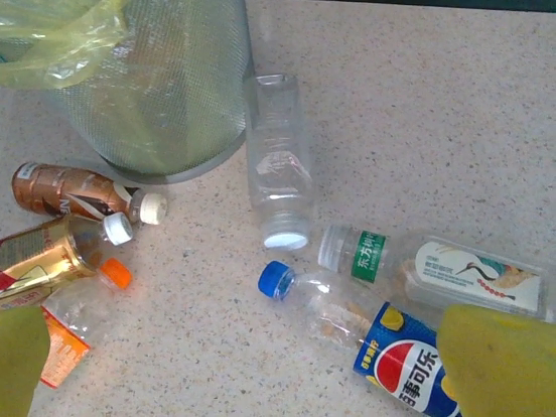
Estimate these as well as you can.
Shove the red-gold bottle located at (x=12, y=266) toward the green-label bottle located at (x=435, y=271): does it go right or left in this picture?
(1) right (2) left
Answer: 1
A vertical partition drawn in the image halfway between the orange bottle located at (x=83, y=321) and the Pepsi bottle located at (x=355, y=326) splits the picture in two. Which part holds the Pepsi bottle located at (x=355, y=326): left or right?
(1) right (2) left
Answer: 1
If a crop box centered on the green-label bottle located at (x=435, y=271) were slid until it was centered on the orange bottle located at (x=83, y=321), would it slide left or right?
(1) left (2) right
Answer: 1
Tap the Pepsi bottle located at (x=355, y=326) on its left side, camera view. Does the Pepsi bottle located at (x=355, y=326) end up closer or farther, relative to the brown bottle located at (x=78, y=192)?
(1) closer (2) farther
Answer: 2
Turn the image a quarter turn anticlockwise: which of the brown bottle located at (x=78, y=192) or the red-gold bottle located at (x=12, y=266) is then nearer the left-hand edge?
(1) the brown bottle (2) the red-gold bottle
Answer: 1
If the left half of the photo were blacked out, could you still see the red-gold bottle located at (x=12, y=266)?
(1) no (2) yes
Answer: 1
